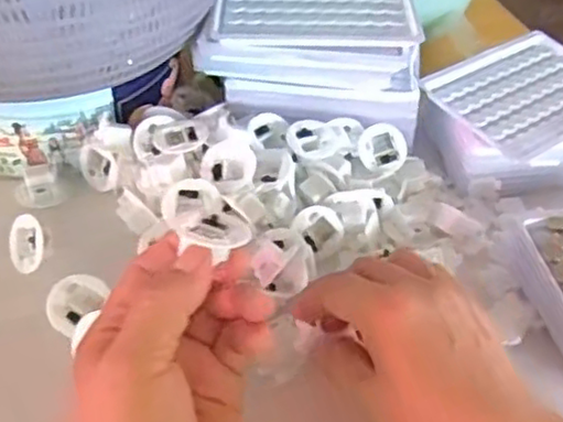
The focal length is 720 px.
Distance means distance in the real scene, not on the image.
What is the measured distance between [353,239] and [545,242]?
0.11 metres

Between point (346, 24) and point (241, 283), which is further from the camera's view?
point (346, 24)

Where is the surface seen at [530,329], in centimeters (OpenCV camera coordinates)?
(14.2, 6.8, 40.3)

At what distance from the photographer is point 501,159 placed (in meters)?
0.45

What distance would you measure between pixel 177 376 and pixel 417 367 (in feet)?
0.31

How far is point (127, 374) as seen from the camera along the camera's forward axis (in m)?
0.27

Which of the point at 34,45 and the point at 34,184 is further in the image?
the point at 34,184

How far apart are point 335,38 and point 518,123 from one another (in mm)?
133

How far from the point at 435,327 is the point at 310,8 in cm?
25.3

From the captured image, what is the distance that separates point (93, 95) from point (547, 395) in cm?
32.0

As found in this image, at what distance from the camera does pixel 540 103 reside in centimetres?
47.8

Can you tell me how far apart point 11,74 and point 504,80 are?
12.54 inches

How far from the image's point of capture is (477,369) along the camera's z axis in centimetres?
29.0

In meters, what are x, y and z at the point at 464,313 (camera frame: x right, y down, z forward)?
(0.080, 0.045, 0.311)

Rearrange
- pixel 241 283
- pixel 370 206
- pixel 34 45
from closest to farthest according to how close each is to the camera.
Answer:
pixel 241 283 → pixel 34 45 → pixel 370 206

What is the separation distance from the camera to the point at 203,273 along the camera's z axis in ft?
0.96

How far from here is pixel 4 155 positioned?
470 mm

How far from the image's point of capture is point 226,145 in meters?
0.44

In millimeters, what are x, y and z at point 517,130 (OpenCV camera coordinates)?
(153, -52, 454)

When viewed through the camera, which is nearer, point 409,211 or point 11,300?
point 11,300

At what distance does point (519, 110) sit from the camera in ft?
1.54

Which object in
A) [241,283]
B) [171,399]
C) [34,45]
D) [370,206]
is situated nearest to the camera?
[171,399]

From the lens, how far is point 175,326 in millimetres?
282
